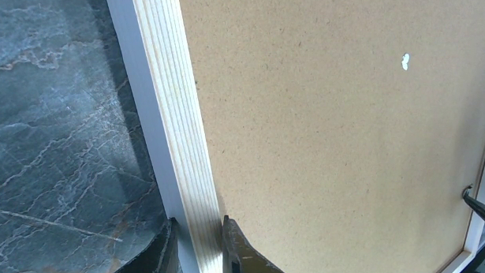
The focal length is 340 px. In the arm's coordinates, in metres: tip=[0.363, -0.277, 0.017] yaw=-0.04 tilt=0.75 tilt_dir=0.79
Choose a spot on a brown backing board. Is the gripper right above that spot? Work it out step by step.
Brown backing board: pixel (346, 136)
Going straight down, the gripper lands at: (189, 217)
Gap right in the image ≈ 0.102 m
Gap up in the image ≈ 0.027 m
Image right, in the arm's axes = (cos(yaw), sin(yaw)) = (cos(-0.04), sin(-0.04)) = (0.999, -0.040)
Image up, in the arm's axes = (-sin(yaw), cos(yaw)) = (0.040, 0.999)
Move = gap right × image right + gap up × image up = 0.102 × (0.999, -0.040) + 0.027 × (0.040, 0.999) = (0.103, 0.023) m
Target = tip + move = (0.363, -0.277) + (0.103, 0.023) = (0.466, -0.254) m
Distance to move = √(0.103² + 0.023²) = 0.106 m
Lined up (within 0.02 m)? 0.106 ≥ 0.02, so no
